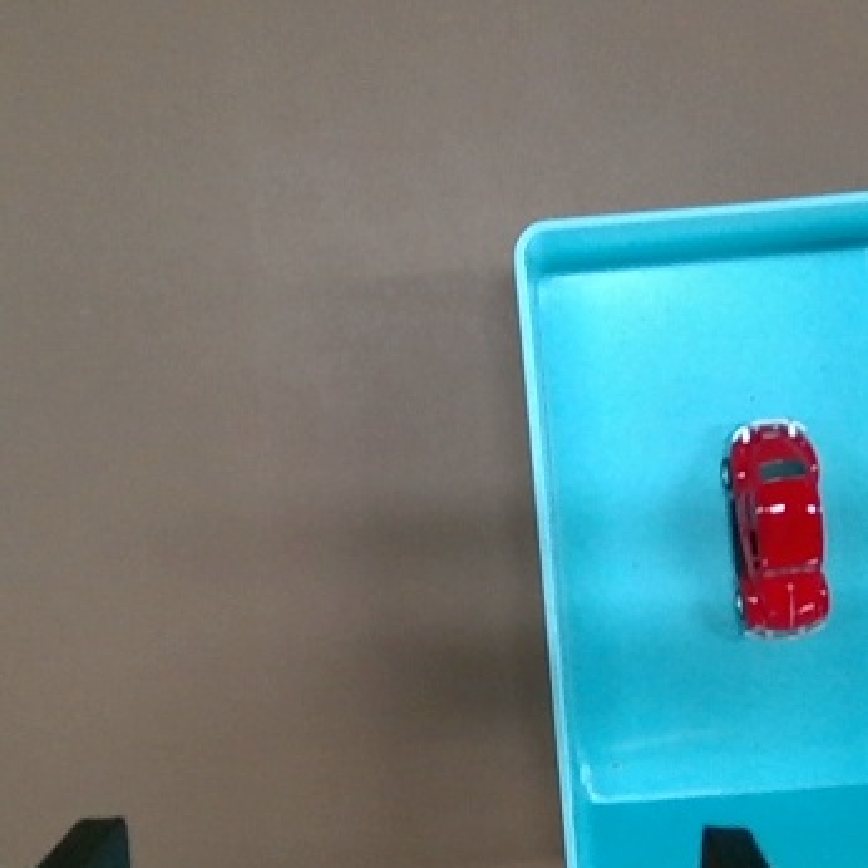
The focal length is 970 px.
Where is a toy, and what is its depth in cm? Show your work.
Position in the image: (776, 530)
Edges: (768, 421), (788, 634)
Size in pixels = √((788 − 768)² + (634 − 421)²) = 214 px
Actual size ≈ 11.0 cm
Depth = focal length × actual size / size in pixels = 970 × 11.0 / 214 = 49.9 cm
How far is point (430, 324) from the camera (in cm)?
51.2
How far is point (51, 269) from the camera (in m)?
0.51
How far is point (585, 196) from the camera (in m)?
0.50
